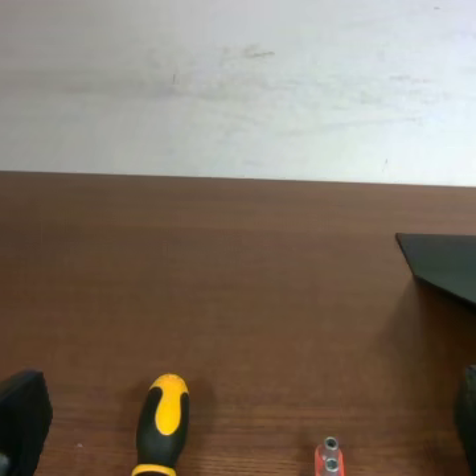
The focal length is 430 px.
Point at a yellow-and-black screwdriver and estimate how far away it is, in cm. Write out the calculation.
Position in the image: (164, 417)
Opposite edges: (139, 423), (186, 429)
Size in the image = sqrt((186 - 139)^2 + (429 - 423)^2) = 47 px
Real size: about 2.7 cm
Depth = focal length * real size / size in the image = 430 * 2.7 / 47 = 24.7 cm
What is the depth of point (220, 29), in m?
0.53
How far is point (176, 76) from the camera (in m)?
0.56
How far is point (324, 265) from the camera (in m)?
0.44
